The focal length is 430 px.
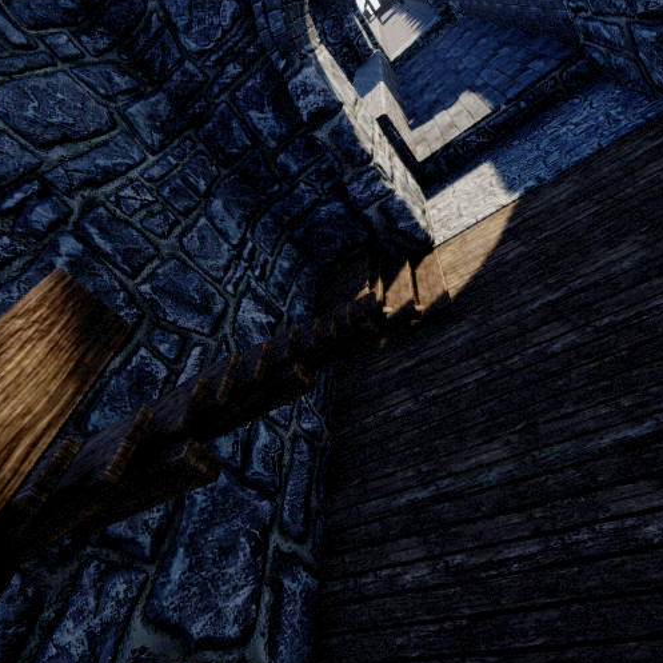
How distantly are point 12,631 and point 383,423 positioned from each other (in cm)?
312

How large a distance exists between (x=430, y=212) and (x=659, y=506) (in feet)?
16.8

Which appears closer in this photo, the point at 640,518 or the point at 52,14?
the point at 640,518

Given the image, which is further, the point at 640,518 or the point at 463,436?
the point at 463,436

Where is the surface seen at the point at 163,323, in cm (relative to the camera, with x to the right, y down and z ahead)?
(-138, -7, 339)

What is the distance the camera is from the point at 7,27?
11.1 feet

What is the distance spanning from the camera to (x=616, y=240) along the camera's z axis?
3.96 meters

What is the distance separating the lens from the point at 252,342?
425cm

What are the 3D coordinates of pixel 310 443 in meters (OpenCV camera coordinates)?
(-0.23, 1.10, 4.28)

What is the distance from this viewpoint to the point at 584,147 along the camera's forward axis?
5.28 meters

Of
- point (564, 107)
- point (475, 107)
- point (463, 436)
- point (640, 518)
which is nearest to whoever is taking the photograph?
point (640, 518)

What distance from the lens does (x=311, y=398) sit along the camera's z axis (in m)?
4.66

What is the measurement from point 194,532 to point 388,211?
4214mm

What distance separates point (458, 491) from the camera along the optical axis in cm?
330

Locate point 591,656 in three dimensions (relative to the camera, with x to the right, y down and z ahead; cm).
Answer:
(127, 160, 226)

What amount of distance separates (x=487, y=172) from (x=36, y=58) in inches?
225

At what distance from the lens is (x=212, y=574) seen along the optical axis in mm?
2797

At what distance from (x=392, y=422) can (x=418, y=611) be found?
1.61 metres

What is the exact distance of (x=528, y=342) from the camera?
150 inches

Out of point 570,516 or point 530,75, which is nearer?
point 570,516

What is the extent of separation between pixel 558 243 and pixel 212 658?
450 centimetres

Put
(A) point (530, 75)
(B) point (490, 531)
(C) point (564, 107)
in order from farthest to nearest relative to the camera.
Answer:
(A) point (530, 75) → (C) point (564, 107) → (B) point (490, 531)

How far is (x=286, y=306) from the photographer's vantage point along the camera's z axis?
5.10m
